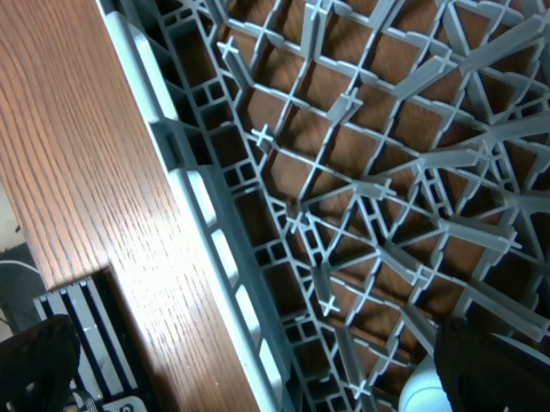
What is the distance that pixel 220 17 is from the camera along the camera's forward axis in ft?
0.939

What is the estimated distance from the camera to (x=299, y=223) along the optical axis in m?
0.294

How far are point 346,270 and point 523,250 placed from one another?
0.441 feet

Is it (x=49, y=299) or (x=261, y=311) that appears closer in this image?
(x=261, y=311)

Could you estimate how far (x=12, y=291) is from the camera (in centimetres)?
124.8

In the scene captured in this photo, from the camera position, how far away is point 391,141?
0.952 feet

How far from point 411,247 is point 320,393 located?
141 millimetres

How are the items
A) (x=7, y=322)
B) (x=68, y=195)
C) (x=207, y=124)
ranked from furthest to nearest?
1. (x=7, y=322)
2. (x=68, y=195)
3. (x=207, y=124)

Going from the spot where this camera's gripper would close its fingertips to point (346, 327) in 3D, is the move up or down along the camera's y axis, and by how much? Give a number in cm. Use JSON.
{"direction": "down", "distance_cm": 6.5}

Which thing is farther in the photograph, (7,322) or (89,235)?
(7,322)

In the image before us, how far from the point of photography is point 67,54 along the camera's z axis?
1.021 ft

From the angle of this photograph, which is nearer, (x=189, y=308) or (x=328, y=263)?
(x=328, y=263)

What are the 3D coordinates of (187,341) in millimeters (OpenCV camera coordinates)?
(-79, 121, 327)

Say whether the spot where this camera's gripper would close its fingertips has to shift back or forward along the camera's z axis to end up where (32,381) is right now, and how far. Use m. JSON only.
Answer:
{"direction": "back", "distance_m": 0.018}

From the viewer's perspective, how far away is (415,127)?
292 mm

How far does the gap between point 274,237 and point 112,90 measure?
0.187 metres

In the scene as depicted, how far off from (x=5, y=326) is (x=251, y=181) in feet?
4.685

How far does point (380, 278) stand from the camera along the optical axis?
30.4 centimetres

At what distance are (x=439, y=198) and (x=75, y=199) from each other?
305 millimetres

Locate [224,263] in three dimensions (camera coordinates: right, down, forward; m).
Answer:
(-0.034, 0.038, 0.241)

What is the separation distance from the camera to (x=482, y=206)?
29.4 centimetres

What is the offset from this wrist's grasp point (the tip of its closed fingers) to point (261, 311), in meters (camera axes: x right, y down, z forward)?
(-0.003, 0.043, 0.177)

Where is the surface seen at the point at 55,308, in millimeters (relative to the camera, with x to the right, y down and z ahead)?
(-194, 90, 314)

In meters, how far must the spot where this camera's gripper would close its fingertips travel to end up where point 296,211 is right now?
0.203

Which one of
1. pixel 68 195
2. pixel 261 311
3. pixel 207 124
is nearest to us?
pixel 261 311

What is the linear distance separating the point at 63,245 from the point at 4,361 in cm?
29.2

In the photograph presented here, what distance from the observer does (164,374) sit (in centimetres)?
33.1
